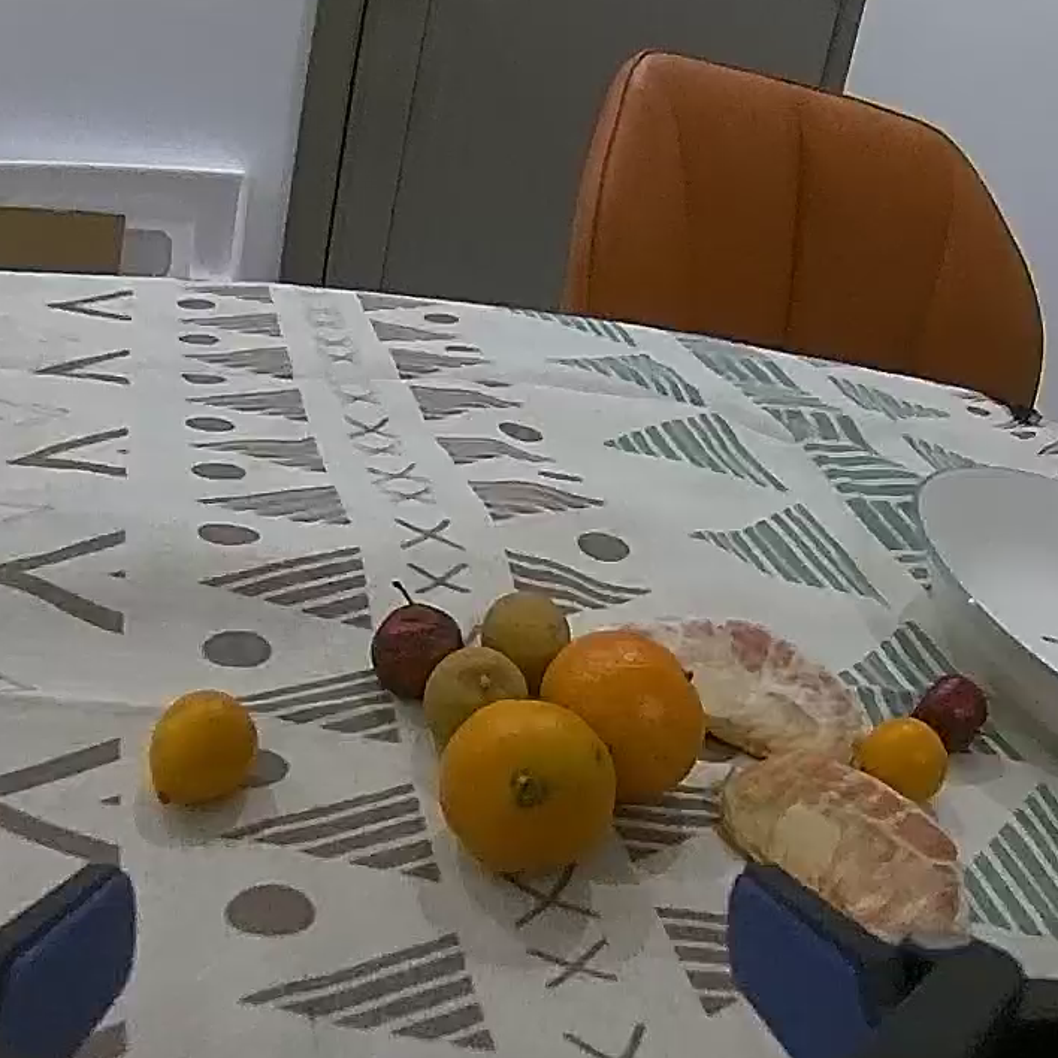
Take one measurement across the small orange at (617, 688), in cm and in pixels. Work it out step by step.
True span ≈ 4.3 cm
Edge pixels: (579, 638), (684, 776)
Apparent span = sqrt((684 - 579)^2 + (776 - 638)^2) = 173 px
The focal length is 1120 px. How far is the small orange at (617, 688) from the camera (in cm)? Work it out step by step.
Depth = focal length * true span / apparent span = 1120 * 4.3 / 173 = 27.8 cm
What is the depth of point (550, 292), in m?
1.833
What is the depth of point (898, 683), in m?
0.345
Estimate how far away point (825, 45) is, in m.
1.653
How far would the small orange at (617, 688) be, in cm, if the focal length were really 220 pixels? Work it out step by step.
Depth = focal length * true span / apparent span = 220 * 4.3 / 173 = 5.5 cm
